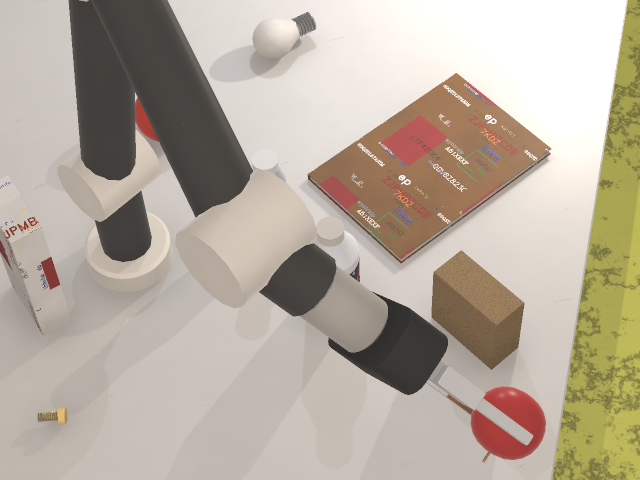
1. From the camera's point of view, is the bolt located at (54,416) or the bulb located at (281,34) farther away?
the bulb
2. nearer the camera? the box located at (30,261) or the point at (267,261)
the point at (267,261)
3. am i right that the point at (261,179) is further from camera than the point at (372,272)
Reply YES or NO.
NO
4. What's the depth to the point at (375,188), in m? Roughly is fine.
1.7 m
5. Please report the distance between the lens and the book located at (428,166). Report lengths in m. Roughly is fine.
1.7 m
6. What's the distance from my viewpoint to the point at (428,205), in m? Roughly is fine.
1.7 m
